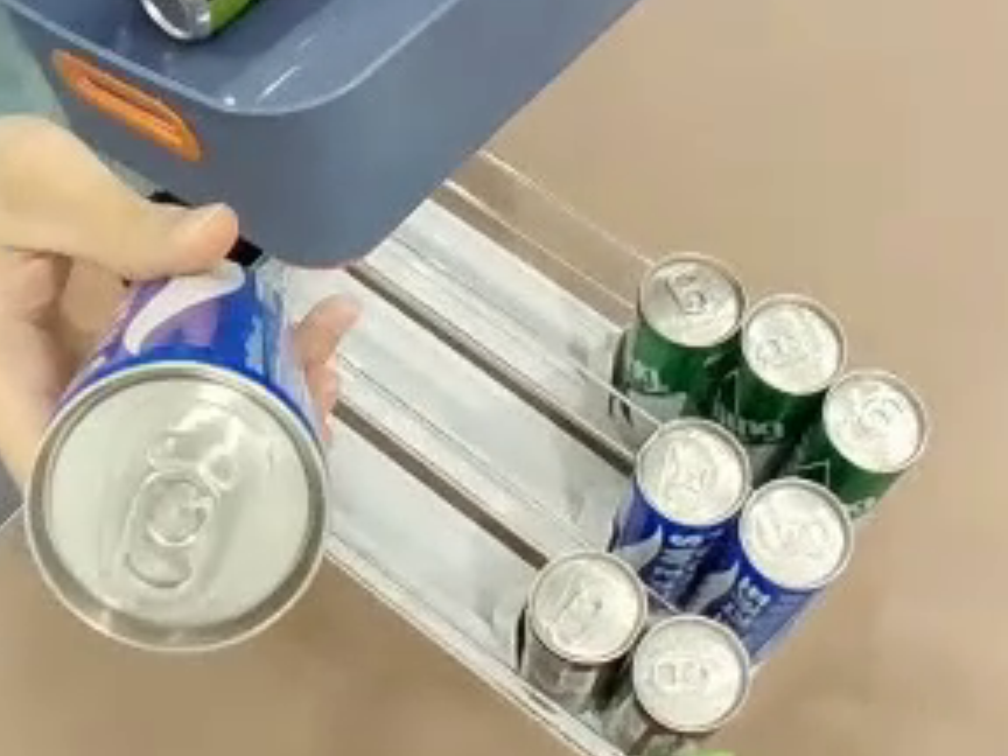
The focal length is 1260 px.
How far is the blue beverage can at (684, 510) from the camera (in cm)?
56.1
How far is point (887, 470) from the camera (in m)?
0.535
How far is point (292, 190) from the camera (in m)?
0.459
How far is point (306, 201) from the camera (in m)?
0.463
